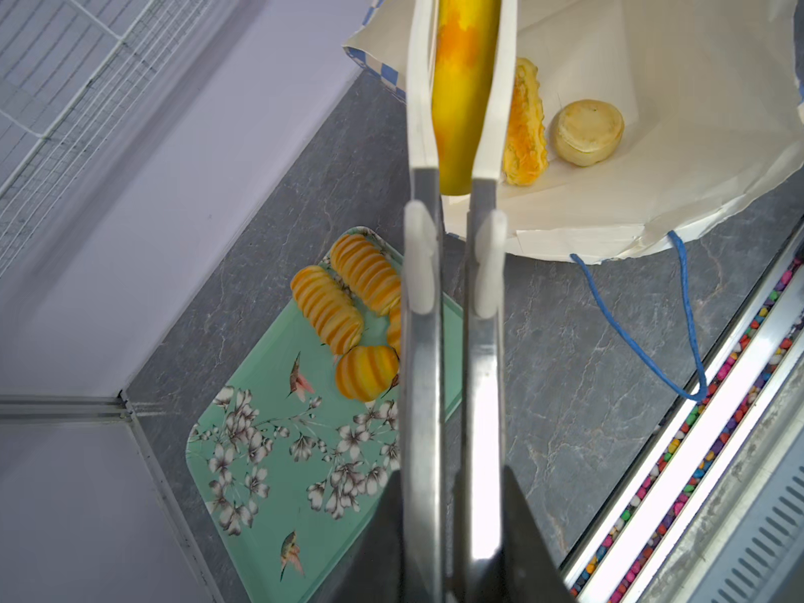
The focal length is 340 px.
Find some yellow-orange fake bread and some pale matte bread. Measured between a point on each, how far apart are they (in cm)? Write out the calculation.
Yellow-orange fake bread: pixel (324, 304), depth: about 48.6 cm
Pale matte bread: pixel (589, 130), depth: about 42.1 cm
Difference across the image: about 40.5 cm
Depth difference = 48.6 - 42.1 = 6.5 cm
Distance = sqrt(difference across the image^2 + depth difference^2) = sqrt(40.5^2 + 6.5^2) = 41.0 cm
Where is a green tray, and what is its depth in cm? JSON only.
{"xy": [274, 520], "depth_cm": 47.1}
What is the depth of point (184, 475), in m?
0.546
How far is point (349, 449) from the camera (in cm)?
46.1
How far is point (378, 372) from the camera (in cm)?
44.0
